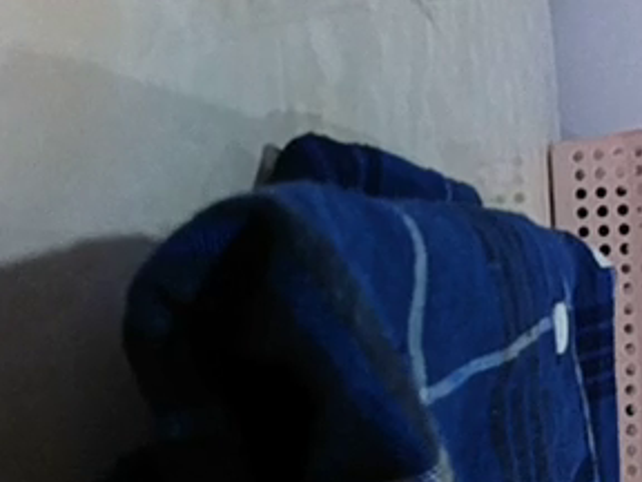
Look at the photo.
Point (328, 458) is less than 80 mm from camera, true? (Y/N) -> Y
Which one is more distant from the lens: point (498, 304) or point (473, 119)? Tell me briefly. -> Probably point (473, 119).
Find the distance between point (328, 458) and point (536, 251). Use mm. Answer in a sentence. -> It's about 108 mm.
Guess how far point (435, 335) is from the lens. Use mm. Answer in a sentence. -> I'd estimate 108 mm.
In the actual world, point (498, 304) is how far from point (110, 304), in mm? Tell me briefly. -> About 72 mm, straight-line.
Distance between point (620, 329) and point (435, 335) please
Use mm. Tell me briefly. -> approx 460 mm
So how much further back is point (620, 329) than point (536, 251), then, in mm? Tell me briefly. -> 358 mm more distance.
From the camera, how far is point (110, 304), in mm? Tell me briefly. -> Roughly 92 mm.
